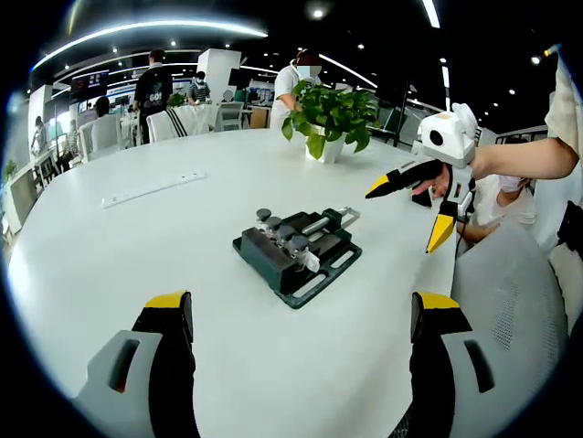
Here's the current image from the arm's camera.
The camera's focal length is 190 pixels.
depth from camera for the potted plant at (331, 115)
(a) 165.8 cm
(b) 115.9 cm
(c) 56.6 cm
(d) 81.0 cm
c
Is point (184, 133) at less than 210 cm from the camera?
(a) Yes
(b) No
a
How much distance separates the camera from point (249, 136)?
(a) 19.4 cm
(b) 96.2 cm
(c) 33.1 cm
(d) 56.5 cm
b
The dark vise at (267, 258): more than 37 cm from the lens or not?
(a) Yes
(b) No
b
Estimate the distance between the camera and the white power strip at (152, 187).
(a) 26.7 cm
(b) 18.7 cm
(c) 54.7 cm
(d) 38.2 cm
d
